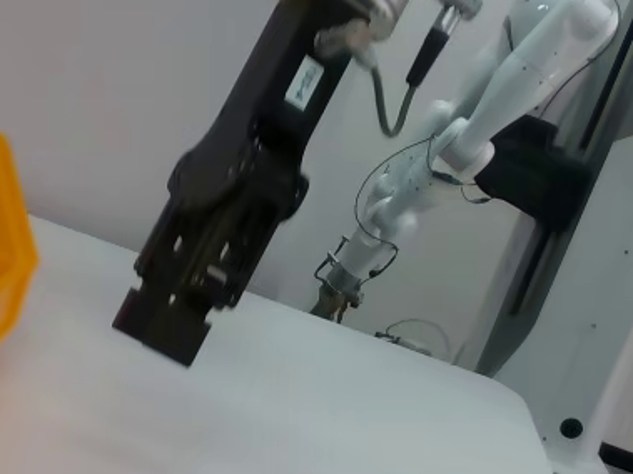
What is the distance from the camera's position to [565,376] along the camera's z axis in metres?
2.068

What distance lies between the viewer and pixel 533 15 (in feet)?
6.350

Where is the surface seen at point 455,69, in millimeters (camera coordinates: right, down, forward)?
(323, -394, 2411)

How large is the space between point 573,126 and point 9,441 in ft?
5.720

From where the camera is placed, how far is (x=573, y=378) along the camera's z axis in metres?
2.063

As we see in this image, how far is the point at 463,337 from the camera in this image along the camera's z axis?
245.1 centimetres

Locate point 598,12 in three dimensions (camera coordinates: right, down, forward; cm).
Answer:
(49.2, -39.4, 183.0)

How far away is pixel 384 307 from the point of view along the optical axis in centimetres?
247.0

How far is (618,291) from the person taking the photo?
2.013 meters

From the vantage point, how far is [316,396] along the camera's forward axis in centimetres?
65.2

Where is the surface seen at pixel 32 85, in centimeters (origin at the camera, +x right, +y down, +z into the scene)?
(-23.2, -12.4, 82.2)

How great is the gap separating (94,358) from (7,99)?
32.4 centimetres

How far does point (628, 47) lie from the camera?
1.981m

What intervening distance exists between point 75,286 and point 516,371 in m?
1.535

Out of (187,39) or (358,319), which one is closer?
(187,39)

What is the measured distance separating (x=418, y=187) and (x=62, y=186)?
1151 mm

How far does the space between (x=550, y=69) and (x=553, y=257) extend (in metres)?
0.396

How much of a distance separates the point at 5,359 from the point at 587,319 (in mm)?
1649

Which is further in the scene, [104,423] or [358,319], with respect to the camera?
[358,319]

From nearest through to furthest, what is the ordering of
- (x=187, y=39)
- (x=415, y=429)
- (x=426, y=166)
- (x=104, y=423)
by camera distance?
(x=104, y=423) < (x=415, y=429) < (x=187, y=39) < (x=426, y=166)

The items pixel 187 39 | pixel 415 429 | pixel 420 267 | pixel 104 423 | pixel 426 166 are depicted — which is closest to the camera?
pixel 104 423

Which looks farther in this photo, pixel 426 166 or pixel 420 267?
pixel 420 267

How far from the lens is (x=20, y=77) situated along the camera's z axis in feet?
2.692
